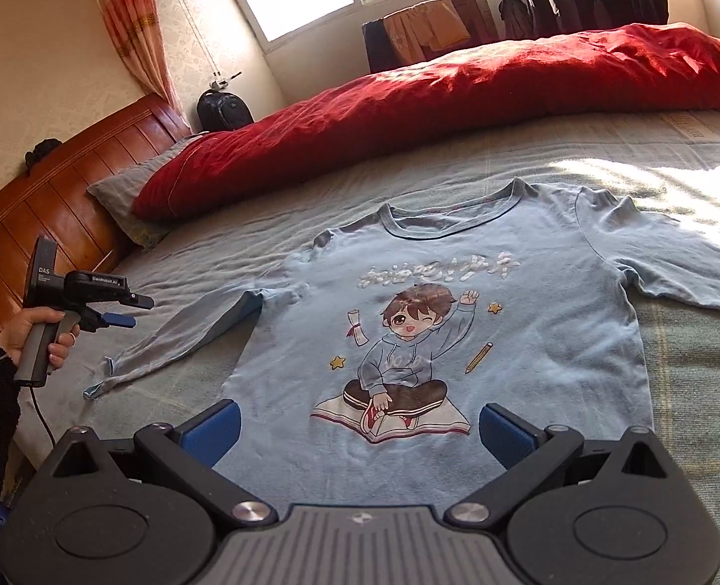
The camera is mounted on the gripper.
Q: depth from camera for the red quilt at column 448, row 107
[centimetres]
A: ~63.7 centimetres
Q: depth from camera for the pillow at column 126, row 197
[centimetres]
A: ~114.6 centimetres
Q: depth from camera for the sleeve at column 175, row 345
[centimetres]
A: ~46.4 centimetres
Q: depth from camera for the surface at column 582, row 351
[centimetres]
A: ~21.6 centimetres
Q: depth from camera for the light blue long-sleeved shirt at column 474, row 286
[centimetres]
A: ~31.1 centimetres
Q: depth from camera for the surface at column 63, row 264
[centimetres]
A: ~100.4 centimetres
